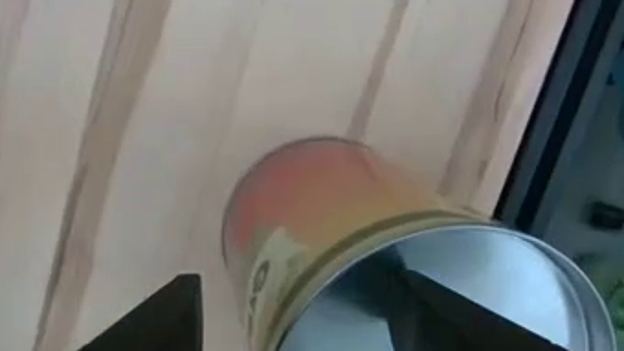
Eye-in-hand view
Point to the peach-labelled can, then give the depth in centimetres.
[318, 226], 12 cm
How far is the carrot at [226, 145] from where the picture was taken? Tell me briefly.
This image doesn't seem to have a carrot in it.
